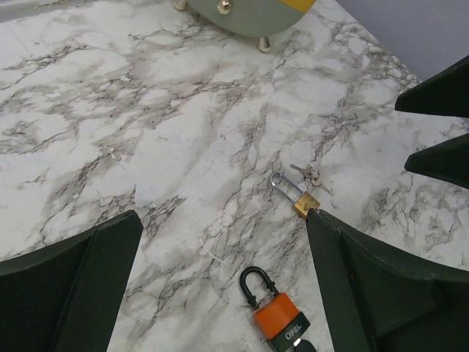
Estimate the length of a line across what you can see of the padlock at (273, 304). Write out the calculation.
Real size ≈ 4.2 cm
Endpoints: (253, 318), (287, 295)
Apparent size = sqrt((287 - 253)^2 + (318 - 295)^2) = 41 px
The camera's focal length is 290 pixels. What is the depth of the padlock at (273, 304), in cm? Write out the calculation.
Depth = focal length * real size / apparent size = 290 * 4.2 / 41 = 29.7 cm
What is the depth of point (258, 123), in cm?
41.3
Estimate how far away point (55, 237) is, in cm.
27.8
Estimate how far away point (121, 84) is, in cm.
37.4
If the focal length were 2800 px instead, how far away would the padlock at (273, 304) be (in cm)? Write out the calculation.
Depth = focal length * real size / apparent size = 2800 * 4.2 / 41 = 286.8 cm
